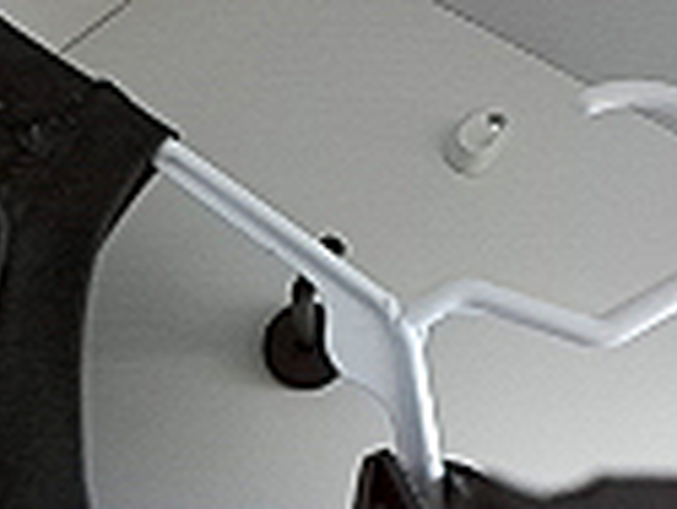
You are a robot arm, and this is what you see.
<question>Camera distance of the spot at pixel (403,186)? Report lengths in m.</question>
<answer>around 0.272 m</answer>
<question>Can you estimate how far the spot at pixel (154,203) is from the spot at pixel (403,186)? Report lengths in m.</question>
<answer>around 0.136 m</answer>
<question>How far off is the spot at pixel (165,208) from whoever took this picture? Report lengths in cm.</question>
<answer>around 25.7 cm</answer>
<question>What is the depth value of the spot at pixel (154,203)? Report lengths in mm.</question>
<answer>around 258 mm</answer>
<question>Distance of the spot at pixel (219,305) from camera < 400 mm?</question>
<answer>yes</answer>
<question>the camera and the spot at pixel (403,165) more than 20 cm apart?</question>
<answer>yes</answer>
